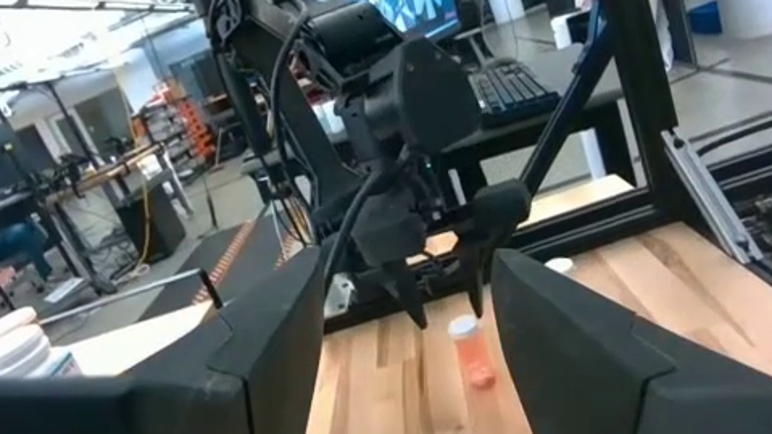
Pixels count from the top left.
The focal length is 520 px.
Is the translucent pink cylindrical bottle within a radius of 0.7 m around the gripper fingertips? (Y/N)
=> Y.
